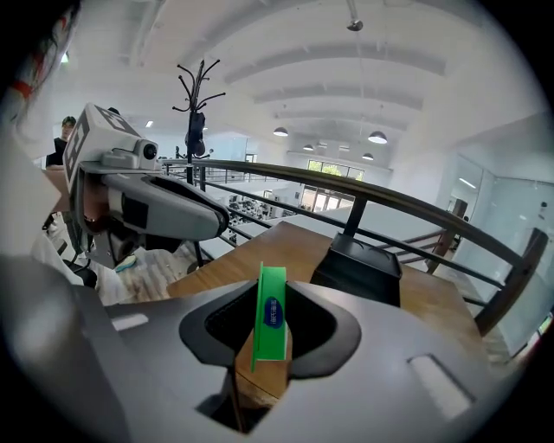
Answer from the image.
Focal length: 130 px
Query: If I drew a straight line from the surface at column 304, row 242 to the surface at column 257, row 271, how long would it be, in meters? Format: JSON
Result: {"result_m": 0.258}
Query: If I drew a straight line from the surface at column 385, row 200 to the surface at column 207, row 198, how long would it be, in meters? Format: JSON
Result: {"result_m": 0.673}
Query: If I drew a straight line from the surface at column 178, row 282 to the surface at column 197, row 140, how long would it be, in meters? Format: JSON
Result: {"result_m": 0.830}
Query: The surface at column 385, row 200 and the surface at column 257, row 271: which one is nearer to the camera? Format: JSON
Result: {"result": "surface at column 257, row 271"}
Query: Distance of the surface at column 178, row 282 from the lens, in meters? Format: JSON
Result: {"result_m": 0.266}
